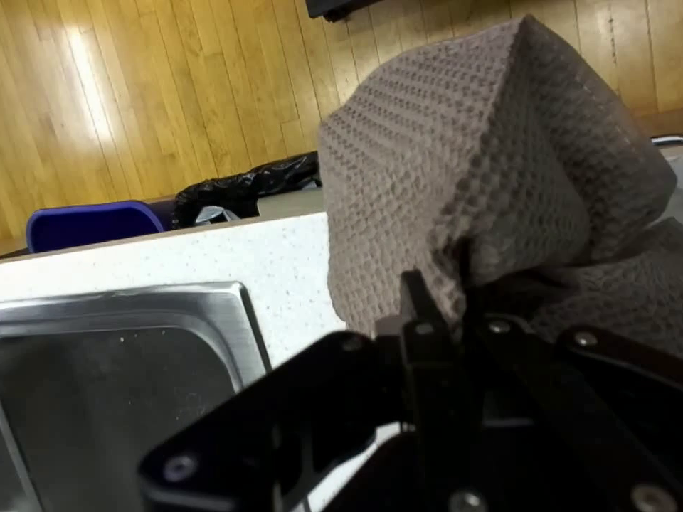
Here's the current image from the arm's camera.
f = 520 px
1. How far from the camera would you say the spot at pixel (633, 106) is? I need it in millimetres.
1027
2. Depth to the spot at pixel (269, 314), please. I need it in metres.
0.408
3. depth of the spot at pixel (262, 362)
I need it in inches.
16.6
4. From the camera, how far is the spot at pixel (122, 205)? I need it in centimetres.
95.1
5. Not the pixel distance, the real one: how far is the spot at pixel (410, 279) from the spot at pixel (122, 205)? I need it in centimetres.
91.5
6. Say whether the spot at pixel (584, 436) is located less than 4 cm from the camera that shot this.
Nope
